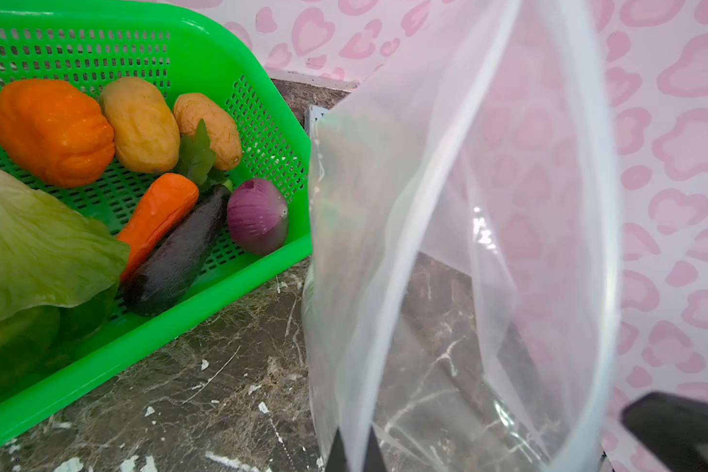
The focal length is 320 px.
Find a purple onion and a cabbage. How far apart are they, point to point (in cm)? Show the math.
Purple onion: pixel (256, 209), depth ≈ 31.9 cm
Cabbage: pixel (2, 251), depth ≈ 18.4 cm
Difference across the image ≈ 11.3 cm
Depth difference = 31.9 - 18.4 = 13.5 cm
Total distance = sqrt(difference across the image^2 + depth difference^2) = sqrt(11.3^2 + 13.5^2) = 17.6 cm
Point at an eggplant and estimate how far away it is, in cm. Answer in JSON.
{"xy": [160, 282], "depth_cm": 27.2}
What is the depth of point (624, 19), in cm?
47.2
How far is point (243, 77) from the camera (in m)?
0.35
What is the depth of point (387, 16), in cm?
54.0
